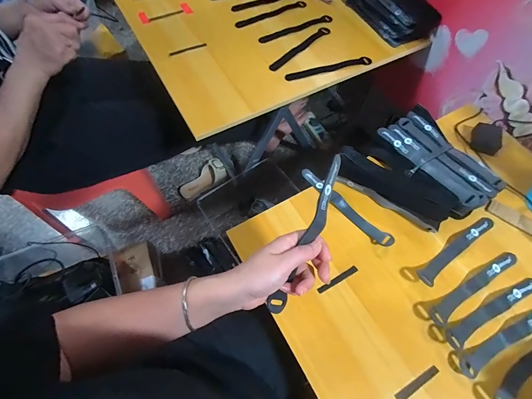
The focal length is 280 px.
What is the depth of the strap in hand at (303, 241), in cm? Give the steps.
Endpoints: (341, 159), (269, 311)
Actual size ≈ 19.6 cm
Size in the image = √((341 - 269)² + (311 - 159)²) = 168 px
Depth = focal length · actual size / size in the image = 280 · 19.6 / 168 = 32.7 cm
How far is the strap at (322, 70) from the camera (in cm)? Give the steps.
Endpoints: (284, 77), (371, 59)
Actual size ≈ 19.3 cm
Size in the image = √((371 - 284)² + (77 - 59)²) = 89 px
Depth = focal length · actual size / size in the image = 280 · 19.3 / 89 = 60.7 cm
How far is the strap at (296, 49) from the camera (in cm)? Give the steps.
Endpoints: (269, 69), (328, 28)
Actual size ≈ 16.4 cm
Size in the image = √((328 - 269)² + (69 - 28)²) = 72 px
Depth = focal length · actual size / size in the image = 280 · 16.4 / 72 = 63.8 cm
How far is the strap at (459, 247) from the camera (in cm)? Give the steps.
Endpoints: (422, 281), (487, 217)
Actual size ≈ 14.3 cm
Size in the image = √((487 - 422)² + (281 - 217)²) = 91 px
Depth = focal length · actual size / size in the image = 280 · 14.3 / 91 = 44.0 cm
